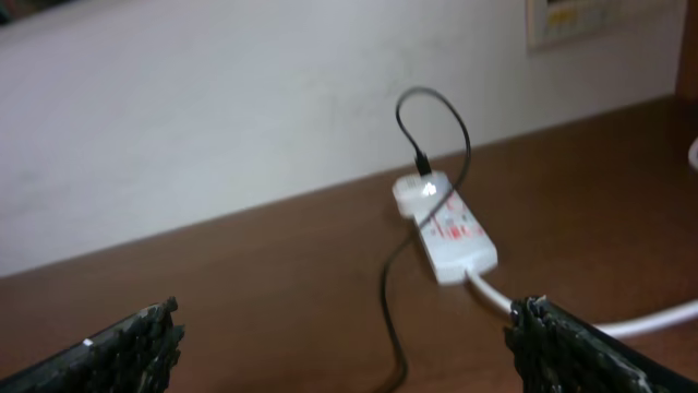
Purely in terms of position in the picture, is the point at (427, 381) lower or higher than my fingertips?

Lower

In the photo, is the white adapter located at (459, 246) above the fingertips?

Yes

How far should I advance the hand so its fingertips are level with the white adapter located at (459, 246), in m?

Roughly 0.237 metres

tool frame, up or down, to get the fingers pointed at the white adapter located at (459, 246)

Down

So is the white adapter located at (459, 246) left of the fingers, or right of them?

Right

